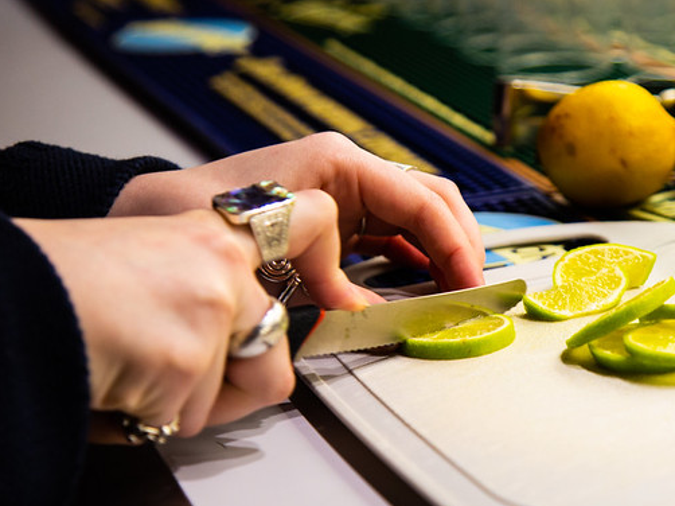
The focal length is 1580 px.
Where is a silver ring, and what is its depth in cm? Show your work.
Location: (260, 214)
Opposite edges: (229, 190), (287, 241)
Span in pixels = sqrt((287 - 229)^2 + (241 - 190)^2) = 77 px
Physical span ≈ 2.9 cm
Distance = focal length * physical span / span in pixels = 1580 * 2.9 / 77 = 59.5 cm
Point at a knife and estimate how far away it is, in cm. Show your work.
Location: (393, 318)
Opposite edges: (288, 339), (525, 291)
Span in pixels = sqrt((525 - 288)^2 + (339 - 291)^2) = 242 px
Physical span ≈ 10.0 cm
Distance = focal length * physical span / span in pixels = 1580 * 10.0 / 242 = 65.3 cm
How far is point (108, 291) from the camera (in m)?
0.55
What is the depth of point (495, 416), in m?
0.61
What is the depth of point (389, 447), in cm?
59.9
